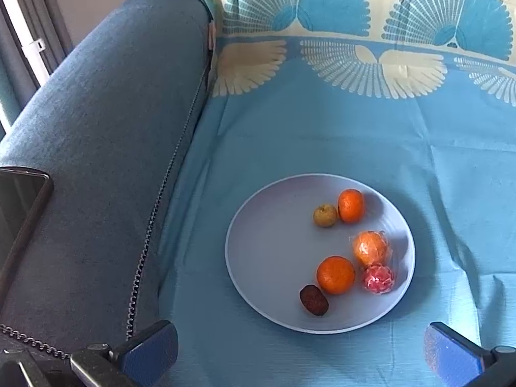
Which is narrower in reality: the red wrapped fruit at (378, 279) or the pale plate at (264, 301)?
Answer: The red wrapped fruit
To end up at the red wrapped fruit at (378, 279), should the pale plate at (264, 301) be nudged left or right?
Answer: Right
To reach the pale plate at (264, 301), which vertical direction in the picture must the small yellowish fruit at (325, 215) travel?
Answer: Down
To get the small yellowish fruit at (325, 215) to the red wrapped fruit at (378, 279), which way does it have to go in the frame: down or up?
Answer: Down
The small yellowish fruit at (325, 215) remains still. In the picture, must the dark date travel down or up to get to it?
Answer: Up
